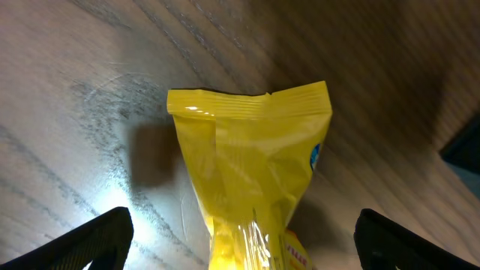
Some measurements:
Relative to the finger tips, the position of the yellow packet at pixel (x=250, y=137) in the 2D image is higher.
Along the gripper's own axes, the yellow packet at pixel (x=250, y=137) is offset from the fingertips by 0 cm to the right, 3 cm up and 1 cm forward.
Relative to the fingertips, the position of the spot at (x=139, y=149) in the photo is higher.
